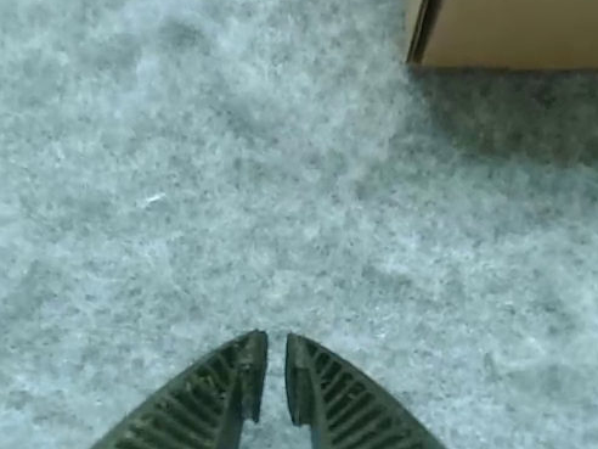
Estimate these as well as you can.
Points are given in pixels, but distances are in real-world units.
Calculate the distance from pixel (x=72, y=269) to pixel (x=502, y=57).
12.1cm
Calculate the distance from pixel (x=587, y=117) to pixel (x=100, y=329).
13.5cm
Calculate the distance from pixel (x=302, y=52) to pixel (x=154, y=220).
5.9cm
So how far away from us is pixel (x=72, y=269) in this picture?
14.1cm
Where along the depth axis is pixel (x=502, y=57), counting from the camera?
13.8cm
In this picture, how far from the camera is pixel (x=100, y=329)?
13.8cm
